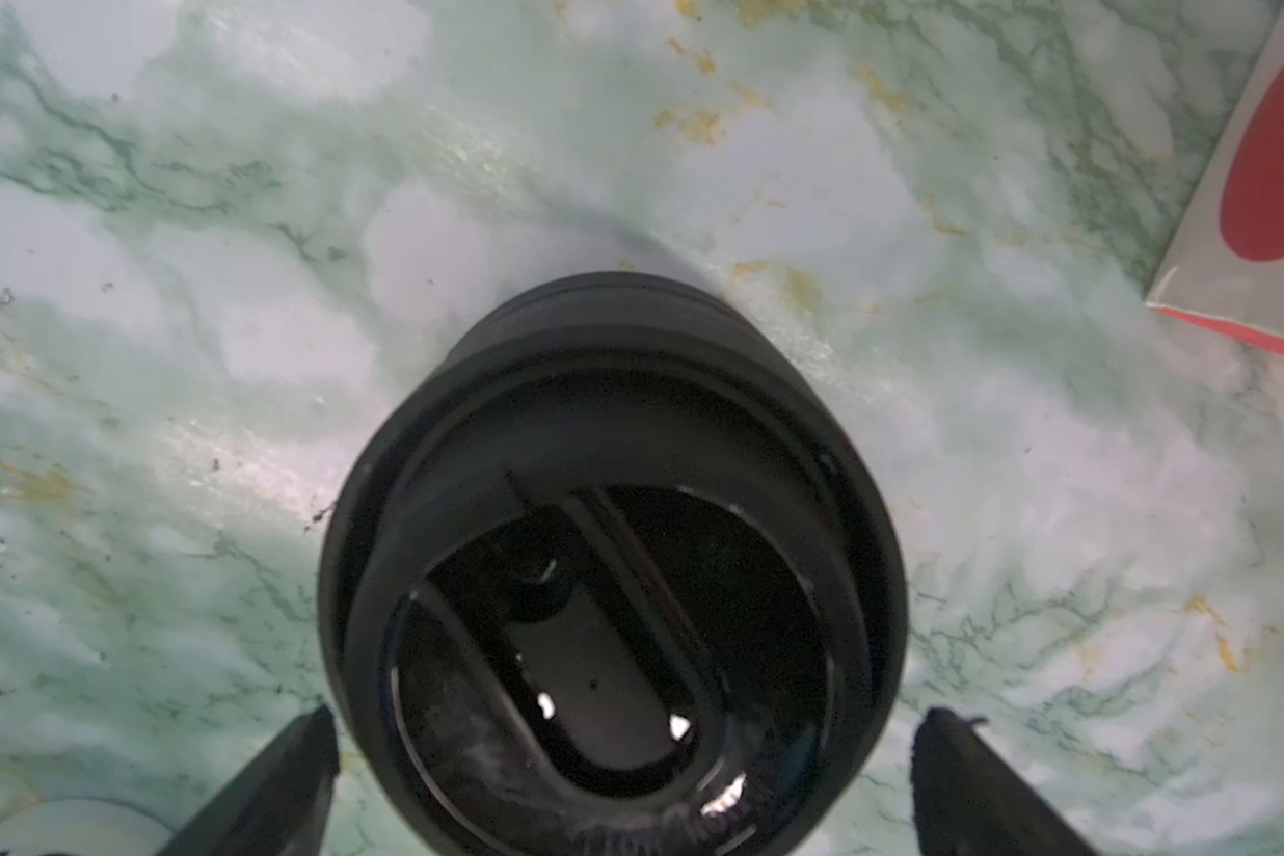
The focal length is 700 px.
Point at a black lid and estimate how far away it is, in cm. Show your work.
Position in the image: (615, 570)
Endpoints: (403, 404), (824, 809)
Span in the image = sqrt((824 - 403)^2 + (809 - 404)^2) = 584 px
Physical span ≈ 7.7 cm
Distance = focal length * physical span / span in the image = 700 * 7.7 / 584 = 9.2 cm
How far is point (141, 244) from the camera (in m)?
0.14
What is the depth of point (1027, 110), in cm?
14.0
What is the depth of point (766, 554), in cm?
8.9
